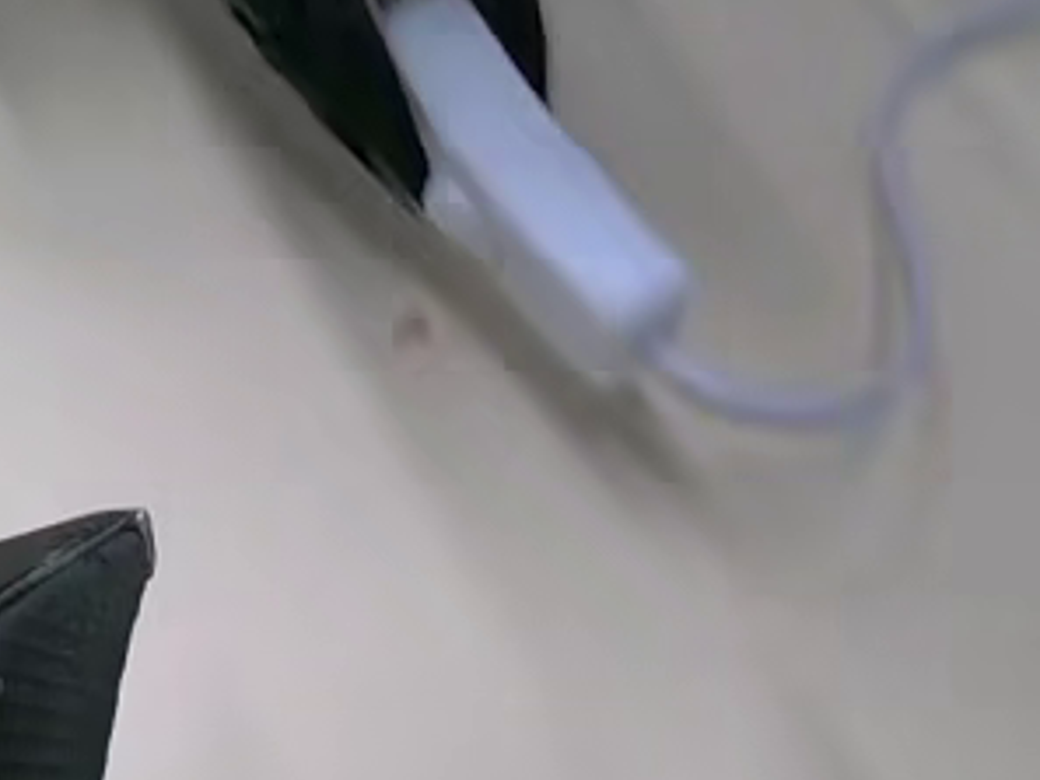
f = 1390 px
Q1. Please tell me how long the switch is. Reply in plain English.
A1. About 6.2 cm.

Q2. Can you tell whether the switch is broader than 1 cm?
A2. yes

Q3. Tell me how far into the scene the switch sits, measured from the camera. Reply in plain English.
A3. The switch sits about 19.3 cm away.

